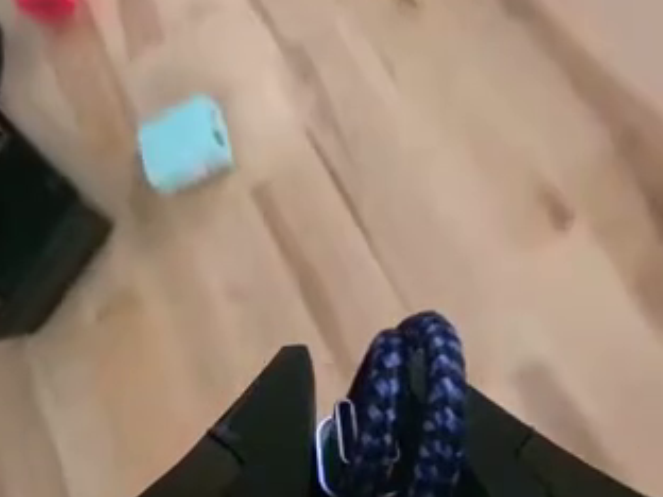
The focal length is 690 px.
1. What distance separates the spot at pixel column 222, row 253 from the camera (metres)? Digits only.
0.378
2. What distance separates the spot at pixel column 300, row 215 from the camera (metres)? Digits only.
0.365
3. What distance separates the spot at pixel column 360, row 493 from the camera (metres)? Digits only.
0.084
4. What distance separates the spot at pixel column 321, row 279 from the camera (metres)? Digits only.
0.353
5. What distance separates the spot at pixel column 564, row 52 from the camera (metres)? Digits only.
0.330
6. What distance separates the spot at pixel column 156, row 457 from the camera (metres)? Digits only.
0.366
